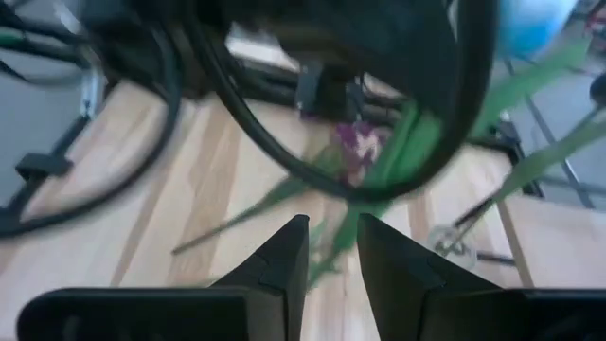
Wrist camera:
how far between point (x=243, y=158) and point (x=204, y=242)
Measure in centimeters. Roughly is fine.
14
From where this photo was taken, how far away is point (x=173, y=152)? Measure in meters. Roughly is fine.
0.45
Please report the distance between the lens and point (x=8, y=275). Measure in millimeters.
320
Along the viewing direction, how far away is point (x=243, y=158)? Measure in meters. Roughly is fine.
0.47
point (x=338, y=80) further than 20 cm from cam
Yes
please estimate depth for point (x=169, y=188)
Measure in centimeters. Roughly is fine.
41
